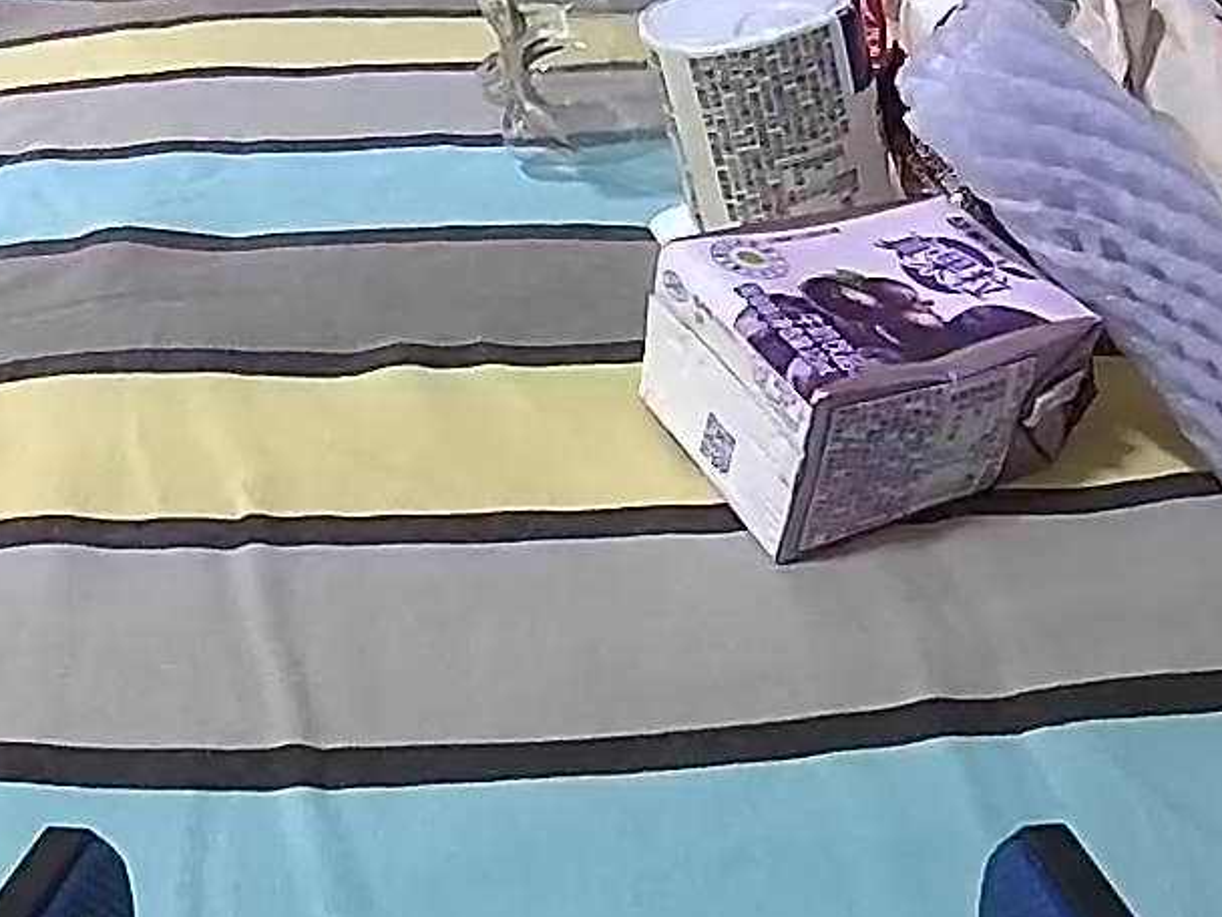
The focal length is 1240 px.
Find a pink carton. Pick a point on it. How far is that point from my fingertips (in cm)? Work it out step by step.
Where the fingertips would meet: at (563, 826), depth ≈ 13.1 cm
Pink carton: at (863, 369), depth ≈ 19.5 cm
Forward = object depth - fingertip depth = 19.5 - 13.1 = 6.4 cm
Right of the fingertips ≈ 4.8 cm
Down from the fingertips ≈ -5.7 cm
Distance = sqrt(forward^2 + right^2 + down^2) = sqrt(6.4^2 + 4.8^2 + (-5.7)^2) = 9.8 cm
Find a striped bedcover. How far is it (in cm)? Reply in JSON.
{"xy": [137, 431], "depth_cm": 23.3}
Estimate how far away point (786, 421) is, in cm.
19.7
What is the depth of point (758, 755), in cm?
18.2
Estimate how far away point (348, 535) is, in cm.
21.4
